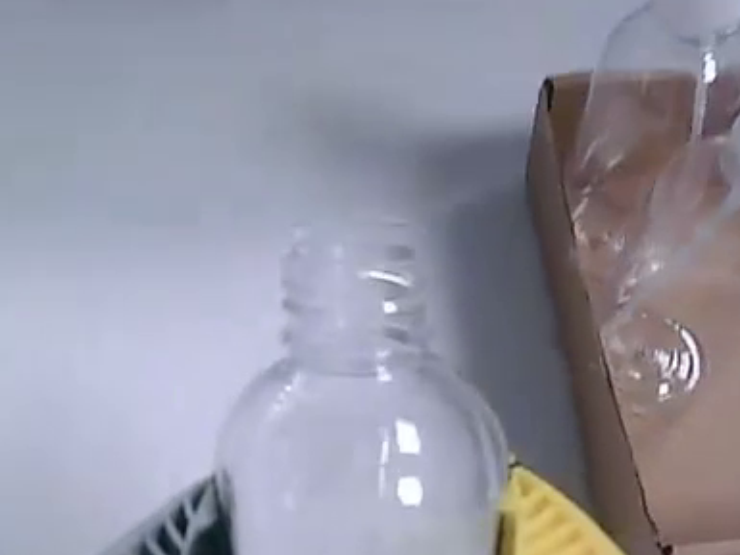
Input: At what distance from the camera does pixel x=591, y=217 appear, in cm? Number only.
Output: 30.0
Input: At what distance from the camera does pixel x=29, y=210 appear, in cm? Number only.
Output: 32.2
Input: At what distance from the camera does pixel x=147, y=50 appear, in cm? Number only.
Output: 36.0
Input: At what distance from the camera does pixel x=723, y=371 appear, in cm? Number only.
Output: 28.8
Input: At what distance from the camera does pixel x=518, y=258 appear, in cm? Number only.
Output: 31.3
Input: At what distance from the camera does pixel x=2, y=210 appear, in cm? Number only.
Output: 32.2
